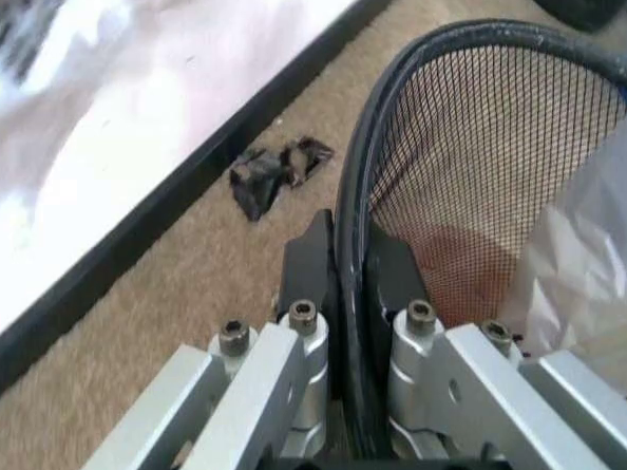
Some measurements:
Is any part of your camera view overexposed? Yes, the shiny panel at the upper left has washed-out, very bright areas.
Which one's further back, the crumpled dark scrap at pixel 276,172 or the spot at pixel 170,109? the crumpled dark scrap at pixel 276,172
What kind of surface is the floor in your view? The floor is covered in tan or beige carpet.
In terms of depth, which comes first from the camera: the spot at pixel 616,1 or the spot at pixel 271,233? the spot at pixel 271,233
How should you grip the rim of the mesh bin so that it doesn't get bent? Firmly but without crushing it
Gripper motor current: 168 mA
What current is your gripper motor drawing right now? My gripper motor is drawing 168 mA.
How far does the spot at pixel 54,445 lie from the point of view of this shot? 285 millimetres
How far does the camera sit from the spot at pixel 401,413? 91 millimetres
